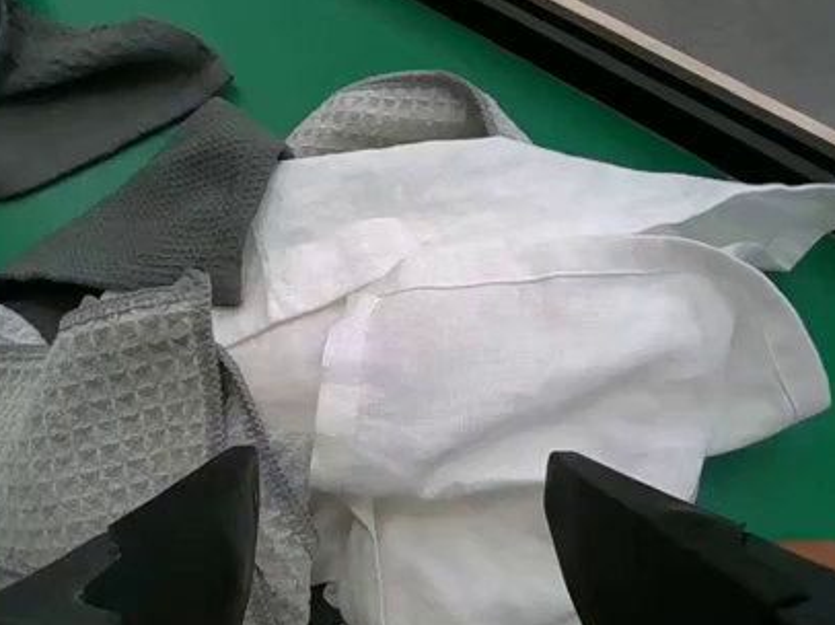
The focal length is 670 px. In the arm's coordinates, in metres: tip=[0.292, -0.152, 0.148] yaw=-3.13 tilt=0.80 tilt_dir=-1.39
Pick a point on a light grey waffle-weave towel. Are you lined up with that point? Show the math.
Light grey waffle-weave towel: pixel (402, 107)
Where the gripper would land if lowered straight down: (437, 565)
Offset right in the image ~ -0.004 m
Offset up in the image ~ 0.175 m
Image right, in the arm's axes = (cos(yaw), sin(yaw)) = (cos(-3.13), sin(-3.13)) = (-1.000, -0.012)
Image up, in the arm's axes = (-sin(yaw), cos(yaw)) = (0.012, -1.000)
Move = offset right * image right + offset up * image up = -0.004 * (-1.000, -0.012) + 0.175 * (0.012, -1.000) = (0.006, -0.175) m
Goal = tip + move = (0.292, -0.152) + (0.006, -0.175) = (0.298, -0.327) m
Length of the move = sqrt(0.006**2 + (-0.175)**2) = 0.175 m
Lined up (within 0.02 m)? 0.175 >= 0.02, so no
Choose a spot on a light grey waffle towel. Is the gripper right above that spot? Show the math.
Light grey waffle towel: pixel (62, 426)
Where the gripper would land if lowered straight down: (437, 565)
Offset right in the image ~ -0.106 m
Offset up in the image ~ 0.036 m
Image right, in the arm's axes = (cos(yaw), sin(yaw)) = (cos(-3.13), sin(-3.13)) = (-1.000, -0.012)
Image up, in the arm's axes = (-sin(yaw), cos(yaw)) = (0.012, -1.000)
Move = offset right * image right + offset up * image up = -0.106 * (-1.000, -0.012) + 0.036 * (0.012, -1.000) = (0.106, -0.035) m
Goal = tip + move = (0.292, -0.152) + (0.106, -0.035) = (0.398, -0.187) m
Length of the move = sqrt(0.106**2 + (-0.035)**2) = 0.112 m
Lined up (within 0.02 m)? 0.112 >= 0.02, so no
